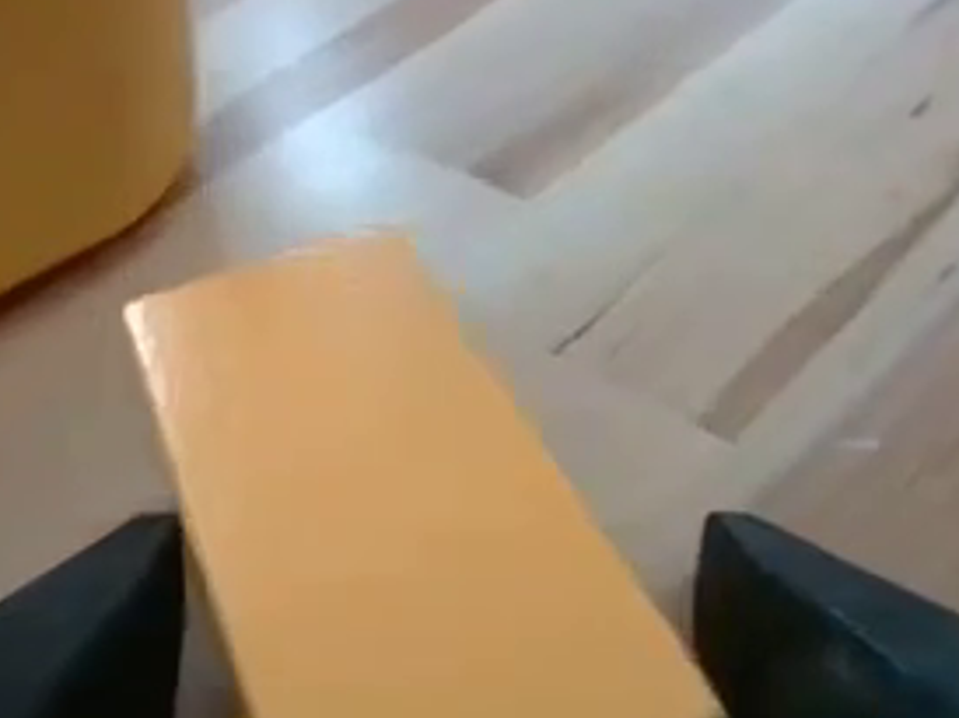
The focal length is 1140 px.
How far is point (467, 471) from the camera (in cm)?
8.9
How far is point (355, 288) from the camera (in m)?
0.107
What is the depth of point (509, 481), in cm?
8.8
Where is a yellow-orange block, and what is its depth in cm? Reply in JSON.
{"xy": [481, 712], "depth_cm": 7.4}
